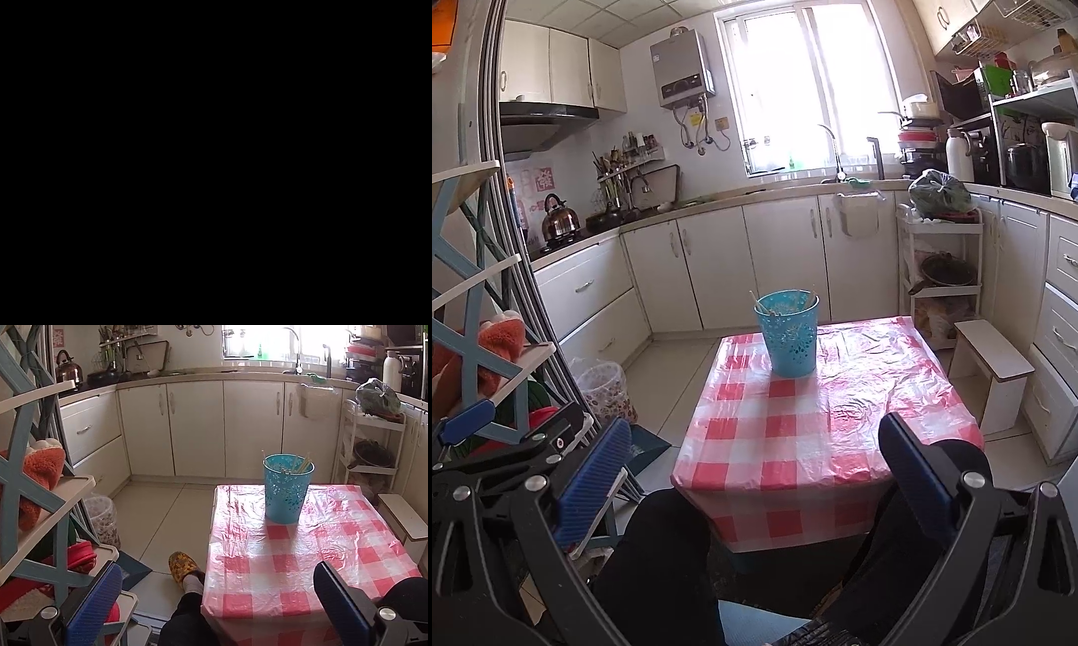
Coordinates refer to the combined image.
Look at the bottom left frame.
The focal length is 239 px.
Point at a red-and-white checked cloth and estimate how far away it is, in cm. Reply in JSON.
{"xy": [299, 569], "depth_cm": 48.4}
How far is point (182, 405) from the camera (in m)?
1.445
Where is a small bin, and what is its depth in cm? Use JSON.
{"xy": [101, 515], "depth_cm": 100.0}
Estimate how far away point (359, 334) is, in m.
1.210
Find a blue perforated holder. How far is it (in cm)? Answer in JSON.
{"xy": [288, 493], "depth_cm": 57.4}
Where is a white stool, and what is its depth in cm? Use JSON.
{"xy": [407, 523], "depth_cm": 81.9}
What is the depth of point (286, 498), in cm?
58.4
